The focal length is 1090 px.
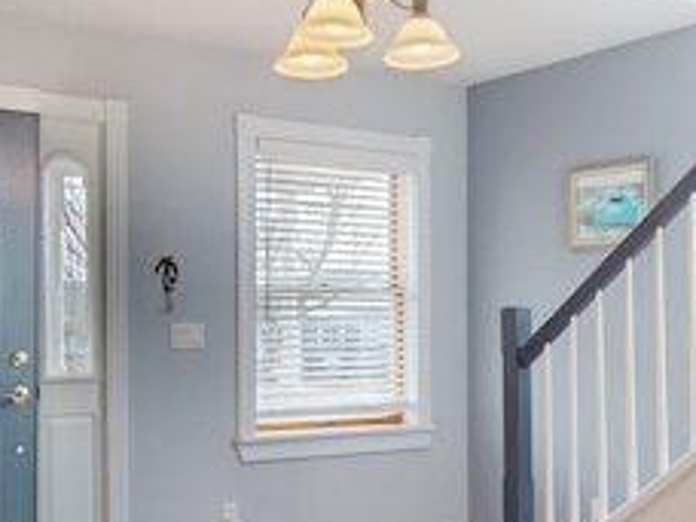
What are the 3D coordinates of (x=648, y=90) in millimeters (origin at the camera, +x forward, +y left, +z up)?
(4752, -1284, 724)

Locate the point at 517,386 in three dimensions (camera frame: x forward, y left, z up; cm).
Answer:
(369, -57, -43)

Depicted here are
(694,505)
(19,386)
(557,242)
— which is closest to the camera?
(694,505)

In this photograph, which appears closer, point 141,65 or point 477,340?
point 141,65

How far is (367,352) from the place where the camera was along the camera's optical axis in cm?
533

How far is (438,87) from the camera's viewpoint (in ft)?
18.3

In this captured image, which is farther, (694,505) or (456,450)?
(456,450)

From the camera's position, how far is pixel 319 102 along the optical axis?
5.16 m

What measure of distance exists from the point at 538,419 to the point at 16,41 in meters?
2.79

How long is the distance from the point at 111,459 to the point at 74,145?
4.25ft

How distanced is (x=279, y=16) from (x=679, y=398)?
2.23 meters

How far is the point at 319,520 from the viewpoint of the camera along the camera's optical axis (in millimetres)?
5009

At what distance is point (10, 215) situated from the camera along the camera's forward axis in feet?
13.9

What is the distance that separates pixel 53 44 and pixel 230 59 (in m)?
0.81

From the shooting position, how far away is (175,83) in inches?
186

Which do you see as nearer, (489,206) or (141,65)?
(141,65)

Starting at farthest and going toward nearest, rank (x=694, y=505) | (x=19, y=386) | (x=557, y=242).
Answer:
(x=557, y=242), (x=19, y=386), (x=694, y=505)

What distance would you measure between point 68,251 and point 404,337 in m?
1.78

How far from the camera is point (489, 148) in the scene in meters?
5.53

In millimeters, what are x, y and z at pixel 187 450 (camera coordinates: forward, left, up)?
(4660, 692, -819)

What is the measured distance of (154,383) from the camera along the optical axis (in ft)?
15.1

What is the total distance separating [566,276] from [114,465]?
221 cm

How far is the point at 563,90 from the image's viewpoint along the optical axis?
5140mm
